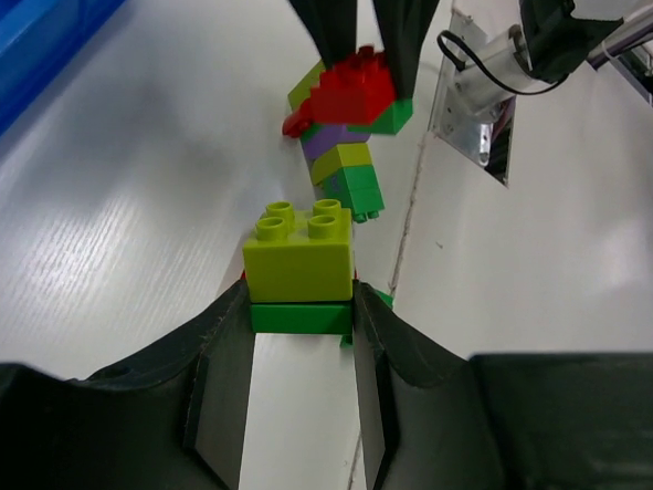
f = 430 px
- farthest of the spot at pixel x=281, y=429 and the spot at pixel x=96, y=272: spot at pixel x=281, y=429
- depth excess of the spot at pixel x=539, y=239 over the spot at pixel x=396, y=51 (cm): 31.9
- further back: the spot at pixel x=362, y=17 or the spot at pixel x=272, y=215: spot at pixel x=362, y=17
